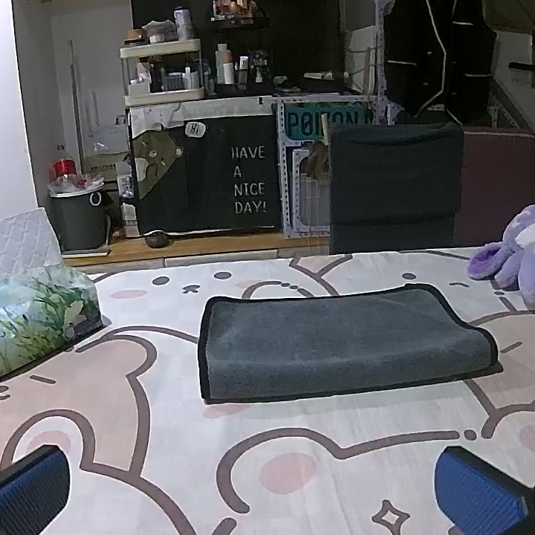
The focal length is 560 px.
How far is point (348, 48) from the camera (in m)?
2.294
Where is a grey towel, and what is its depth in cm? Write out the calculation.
Pixel: (347, 345)
Endpoints: (198, 352), (490, 333)
Span in pixels = √((490 − 198)² + (352 − 333)²) = 293 px
Actual span ≈ 30.0 cm
Depth = focal length × actual span / span in pixels = 560 × 30.0 / 293 = 57.3 cm
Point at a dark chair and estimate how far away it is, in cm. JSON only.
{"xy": [395, 189], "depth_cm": 138.5}
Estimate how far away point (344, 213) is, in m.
1.399
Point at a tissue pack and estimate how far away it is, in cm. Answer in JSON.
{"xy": [24, 315], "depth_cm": 56.1}
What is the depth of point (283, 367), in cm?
51.4
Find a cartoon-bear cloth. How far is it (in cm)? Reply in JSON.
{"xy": [328, 471], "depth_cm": 42.4}
